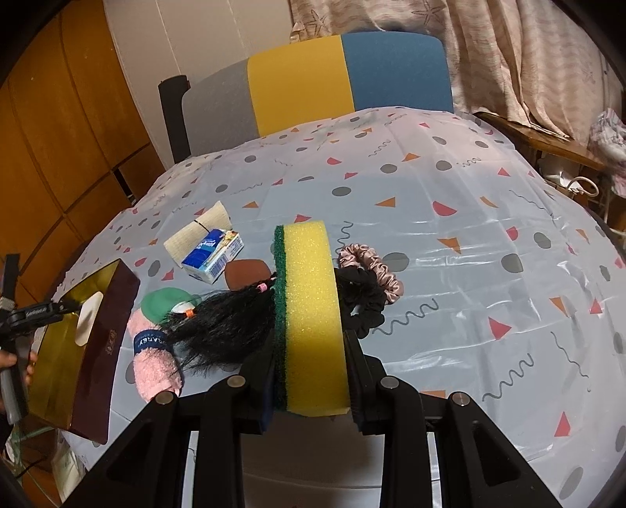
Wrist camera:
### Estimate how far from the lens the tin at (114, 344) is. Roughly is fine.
23 cm.

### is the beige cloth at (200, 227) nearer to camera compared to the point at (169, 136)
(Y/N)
Y.

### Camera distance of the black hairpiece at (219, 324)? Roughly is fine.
16 cm.

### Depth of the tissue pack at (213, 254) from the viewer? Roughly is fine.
28 cm.

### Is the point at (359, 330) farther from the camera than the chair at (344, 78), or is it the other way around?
The chair at (344, 78).

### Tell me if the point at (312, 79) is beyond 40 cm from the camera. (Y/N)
Y.

